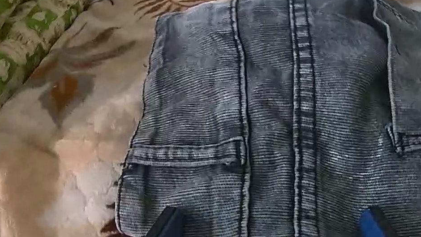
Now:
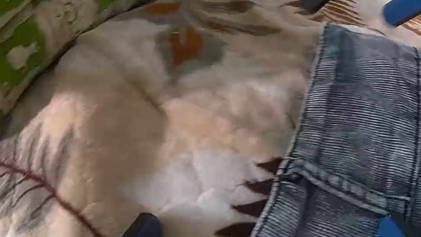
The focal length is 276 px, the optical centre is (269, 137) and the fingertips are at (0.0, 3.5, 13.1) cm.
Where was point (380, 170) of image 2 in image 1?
[211, 124]
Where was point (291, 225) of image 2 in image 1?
[137, 212]
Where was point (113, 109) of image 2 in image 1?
[21, 168]
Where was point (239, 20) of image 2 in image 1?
[104, 49]
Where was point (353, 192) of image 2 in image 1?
[179, 156]
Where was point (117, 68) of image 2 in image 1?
[15, 136]
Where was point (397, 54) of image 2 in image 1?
[211, 14]
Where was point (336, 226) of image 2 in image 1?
[175, 196]
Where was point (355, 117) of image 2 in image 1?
[181, 86]
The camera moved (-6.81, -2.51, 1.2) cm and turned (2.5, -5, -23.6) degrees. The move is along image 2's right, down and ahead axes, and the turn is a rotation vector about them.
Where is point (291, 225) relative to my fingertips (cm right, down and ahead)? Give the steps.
Same point in image 1: (137, 212)
Lens distortion: too large to triangulate
Depth ≈ 11.3 cm
Right of the camera = (x - centre x) · depth / focal length = (291 - 269) · 11.3 / 276 = 0.9 cm
Down from the camera = (y - centre y) · depth / focal length = (225 - 137) · 11.3 / 276 = 3.6 cm
Offset = (right, down, depth) - fingertips = (0.9, 3.6, 11.3) - (0.0, 3.5, 13.1) = (0.9, 0.1, -1.8) cm
If I closed now, would that point be between the fingertips? yes
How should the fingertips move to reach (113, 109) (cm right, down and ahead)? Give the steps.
Same point in image 1: (21, 168)
Lens distortion: too large to triangulate
Depth ≈ 13.0 cm
Right of the camera ≈ -8.3 cm
Down from the camera ≈ -1.5 cm
Offset = (right, down, depth) - fingertips = (-8.3, -1.5, 13.0) - (0.0, 3.5, 13.1) = (-8.3, -5.0, -0.1) cm
If I closed now, would that point be between the fingertips? no
